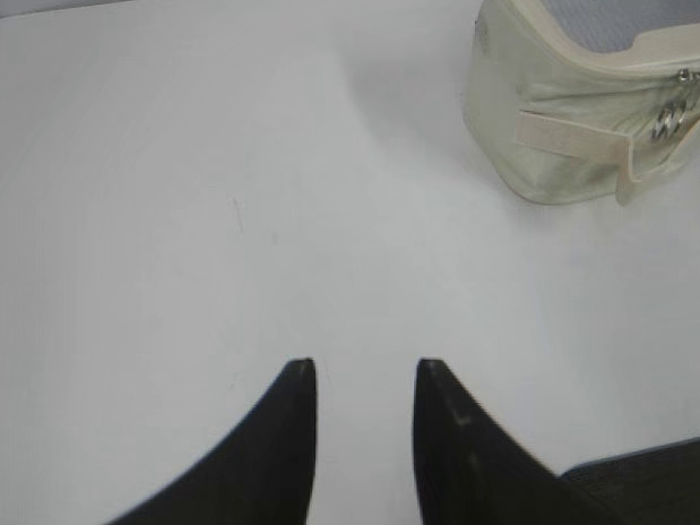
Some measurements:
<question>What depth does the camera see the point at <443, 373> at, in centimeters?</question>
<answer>10.7 cm</answer>
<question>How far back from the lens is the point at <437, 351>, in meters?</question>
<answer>0.377 m</answer>
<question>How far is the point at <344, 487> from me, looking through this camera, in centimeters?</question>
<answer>33.1 cm</answer>
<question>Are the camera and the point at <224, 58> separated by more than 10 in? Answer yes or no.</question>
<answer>yes</answer>
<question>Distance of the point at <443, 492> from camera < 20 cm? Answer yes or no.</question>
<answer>yes</answer>
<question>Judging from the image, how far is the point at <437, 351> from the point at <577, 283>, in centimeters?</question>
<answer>11.7 cm</answer>
